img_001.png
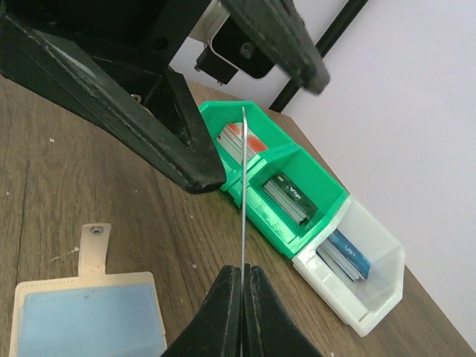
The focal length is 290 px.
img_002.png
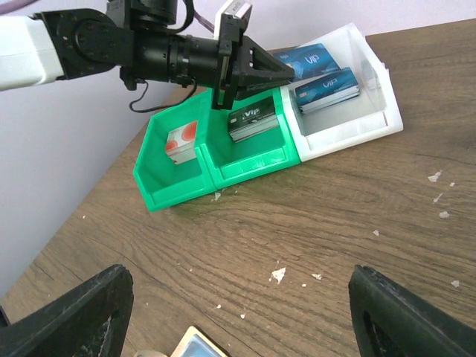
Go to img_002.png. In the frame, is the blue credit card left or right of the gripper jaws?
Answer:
right
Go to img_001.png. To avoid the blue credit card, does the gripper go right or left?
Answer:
left
